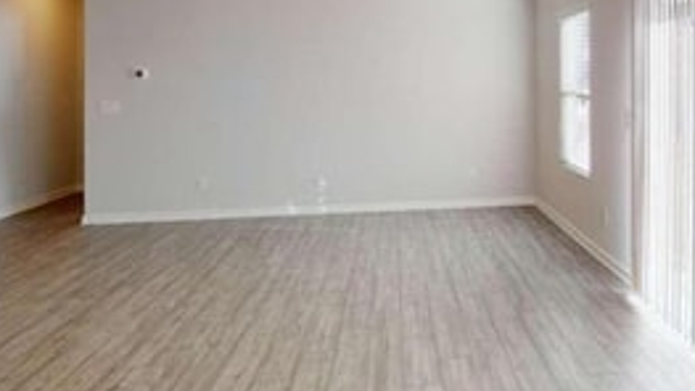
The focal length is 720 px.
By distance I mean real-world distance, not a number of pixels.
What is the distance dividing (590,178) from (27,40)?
6.61 m

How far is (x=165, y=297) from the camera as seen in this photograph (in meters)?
5.29

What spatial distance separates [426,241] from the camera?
21.6 feet

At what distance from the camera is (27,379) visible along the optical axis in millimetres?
3954

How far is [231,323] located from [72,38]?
6.86 metres

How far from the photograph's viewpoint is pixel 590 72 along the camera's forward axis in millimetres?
5673

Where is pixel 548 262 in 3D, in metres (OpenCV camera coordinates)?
(1.59, 0.54, 5.57)

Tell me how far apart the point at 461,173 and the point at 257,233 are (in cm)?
234

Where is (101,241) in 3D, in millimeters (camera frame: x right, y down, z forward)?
(-2103, 380, 7237)

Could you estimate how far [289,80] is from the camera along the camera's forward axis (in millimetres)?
8098

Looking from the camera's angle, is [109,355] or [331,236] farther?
[331,236]

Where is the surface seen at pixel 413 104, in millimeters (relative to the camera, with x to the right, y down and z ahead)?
(771, -1028, 8097)

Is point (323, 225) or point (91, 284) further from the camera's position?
point (323, 225)

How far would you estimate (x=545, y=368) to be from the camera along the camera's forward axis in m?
3.53

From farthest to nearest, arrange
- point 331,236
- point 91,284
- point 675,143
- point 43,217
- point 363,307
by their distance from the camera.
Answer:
1. point 43,217
2. point 331,236
3. point 91,284
4. point 363,307
5. point 675,143

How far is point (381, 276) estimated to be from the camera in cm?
551

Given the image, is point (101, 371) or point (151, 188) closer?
point (101, 371)

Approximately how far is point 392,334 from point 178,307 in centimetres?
153

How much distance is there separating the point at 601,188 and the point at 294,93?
377 centimetres

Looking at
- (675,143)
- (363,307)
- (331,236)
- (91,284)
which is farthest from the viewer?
(331,236)

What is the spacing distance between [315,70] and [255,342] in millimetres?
4394

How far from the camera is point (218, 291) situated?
5341mm

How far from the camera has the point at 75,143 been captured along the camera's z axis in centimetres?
1038
